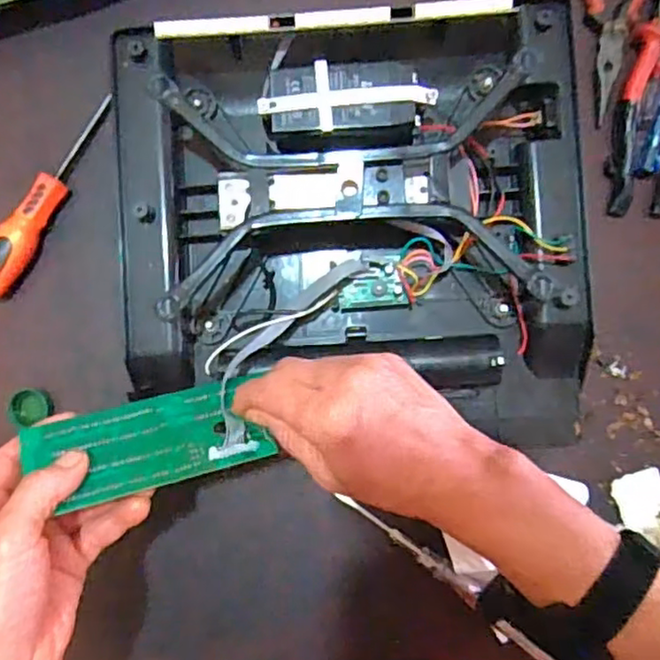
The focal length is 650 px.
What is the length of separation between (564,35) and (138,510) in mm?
431

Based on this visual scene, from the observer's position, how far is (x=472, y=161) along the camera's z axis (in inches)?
19.05

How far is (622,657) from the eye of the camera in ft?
1.023

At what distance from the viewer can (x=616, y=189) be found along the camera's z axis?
0.507 metres

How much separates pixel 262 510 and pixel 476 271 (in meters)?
0.250

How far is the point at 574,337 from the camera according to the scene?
473mm

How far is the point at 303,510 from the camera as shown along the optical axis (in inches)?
20.23

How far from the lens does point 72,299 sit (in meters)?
0.518

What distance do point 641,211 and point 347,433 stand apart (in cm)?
32.4

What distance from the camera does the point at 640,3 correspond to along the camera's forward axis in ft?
1.646

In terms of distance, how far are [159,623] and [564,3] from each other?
0.554m

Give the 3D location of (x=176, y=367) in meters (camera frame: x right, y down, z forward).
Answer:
(-0.114, 0.028, 0.482)

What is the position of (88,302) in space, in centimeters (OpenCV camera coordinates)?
(-19.3, -2.2, 51.7)

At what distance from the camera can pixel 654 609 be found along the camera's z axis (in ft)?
1.015

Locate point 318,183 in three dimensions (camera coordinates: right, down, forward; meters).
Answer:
(-0.008, -0.098, 0.436)

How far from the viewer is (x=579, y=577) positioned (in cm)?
32.0

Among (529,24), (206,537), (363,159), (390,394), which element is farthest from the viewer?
(206,537)

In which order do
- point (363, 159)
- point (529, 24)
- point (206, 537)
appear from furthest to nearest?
point (206, 537)
point (529, 24)
point (363, 159)

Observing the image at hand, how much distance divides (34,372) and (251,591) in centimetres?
24.4

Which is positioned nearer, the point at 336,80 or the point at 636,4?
the point at 336,80

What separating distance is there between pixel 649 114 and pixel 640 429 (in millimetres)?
242

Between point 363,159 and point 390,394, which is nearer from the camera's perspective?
point 390,394

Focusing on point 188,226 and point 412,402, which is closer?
point 412,402
